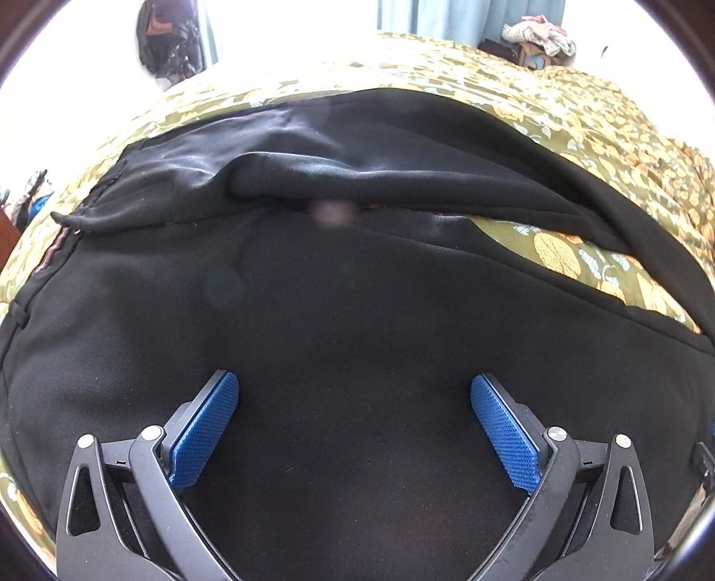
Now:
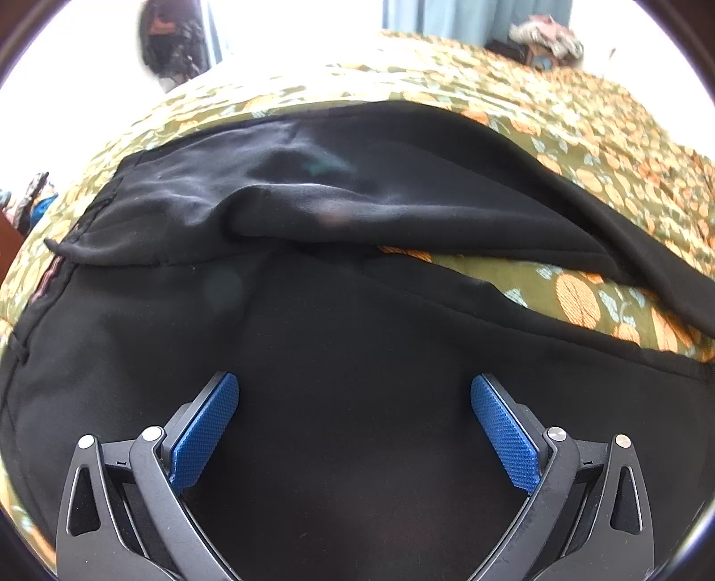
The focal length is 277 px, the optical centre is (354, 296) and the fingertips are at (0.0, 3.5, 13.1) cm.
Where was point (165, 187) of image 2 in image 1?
[170, 163]
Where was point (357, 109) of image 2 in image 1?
[348, 97]
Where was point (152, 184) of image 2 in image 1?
[157, 162]
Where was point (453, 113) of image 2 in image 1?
[438, 97]
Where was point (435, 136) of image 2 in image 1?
[420, 119]
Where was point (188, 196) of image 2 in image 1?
[193, 168]
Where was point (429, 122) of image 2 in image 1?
[415, 106]
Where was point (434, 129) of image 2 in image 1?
[420, 112]
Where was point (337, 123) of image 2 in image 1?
[330, 109]
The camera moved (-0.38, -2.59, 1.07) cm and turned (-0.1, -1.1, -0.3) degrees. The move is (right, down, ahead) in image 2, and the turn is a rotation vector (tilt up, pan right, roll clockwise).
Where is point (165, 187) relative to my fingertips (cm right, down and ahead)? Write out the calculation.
Match in image 1: (170, 163)
Lens distortion: too large to triangulate
Estimated depth ≈ 15.3 cm
Right of the camera ≈ -13.5 cm
Down from the camera ≈ -7.8 cm
Offset = (right, down, depth) − fingertips = (-13.5, -7.8, 15.3) − (0.0, 3.5, 13.1) = (-13.5, -11.3, 2.2) cm
If I closed now, would that point be between the fingertips? no
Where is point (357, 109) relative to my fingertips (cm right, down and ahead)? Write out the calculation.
Match in image 1: (348, 97)
Lens distortion: too large to triangulate
Estimated depth ≈ 20.5 cm
Right of the camera ≈ 0.3 cm
Down from the camera ≈ -16.5 cm
Offset = (right, down, depth) − fingertips = (0.3, -16.5, 20.5) − (0.0, 3.5, 13.1) = (0.3, -20.0, 7.4) cm
If I closed now, would that point be between the fingertips? no
